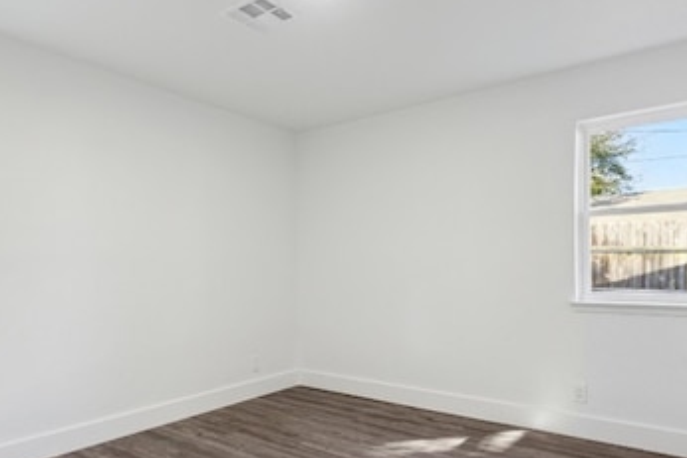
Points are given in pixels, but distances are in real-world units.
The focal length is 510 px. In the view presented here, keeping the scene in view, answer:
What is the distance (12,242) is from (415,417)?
10.5ft

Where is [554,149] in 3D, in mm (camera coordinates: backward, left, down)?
(-3956, -1509, -552)

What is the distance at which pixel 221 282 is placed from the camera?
4426 millimetres

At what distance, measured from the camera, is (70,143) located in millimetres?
3327

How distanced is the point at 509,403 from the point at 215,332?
2461 mm

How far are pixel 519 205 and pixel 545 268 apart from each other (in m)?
0.52

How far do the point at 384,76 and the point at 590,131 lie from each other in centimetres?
154

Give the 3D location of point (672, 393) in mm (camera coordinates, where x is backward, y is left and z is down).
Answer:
(-3404, -2074, 1074)

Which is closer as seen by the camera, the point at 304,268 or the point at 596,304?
the point at 596,304

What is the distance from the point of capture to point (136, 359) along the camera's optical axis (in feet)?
11.9

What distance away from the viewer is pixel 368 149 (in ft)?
16.1

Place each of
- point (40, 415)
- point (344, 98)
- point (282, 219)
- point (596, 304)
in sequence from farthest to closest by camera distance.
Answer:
1. point (282, 219)
2. point (344, 98)
3. point (596, 304)
4. point (40, 415)

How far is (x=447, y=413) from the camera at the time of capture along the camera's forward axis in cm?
422

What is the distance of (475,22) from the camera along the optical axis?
123 inches

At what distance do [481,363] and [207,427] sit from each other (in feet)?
7.29

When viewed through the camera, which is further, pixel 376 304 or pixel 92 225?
pixel 376 304

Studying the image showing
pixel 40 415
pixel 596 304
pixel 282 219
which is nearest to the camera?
pixel 40 415

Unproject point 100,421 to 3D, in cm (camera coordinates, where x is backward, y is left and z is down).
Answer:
(-331, 171, 135)

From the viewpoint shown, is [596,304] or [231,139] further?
[231,139]

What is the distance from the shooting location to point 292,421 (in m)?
3.92

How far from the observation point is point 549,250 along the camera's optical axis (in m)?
3.92

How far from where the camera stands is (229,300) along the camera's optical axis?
14.7 ft

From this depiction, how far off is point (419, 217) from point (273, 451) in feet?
7.66
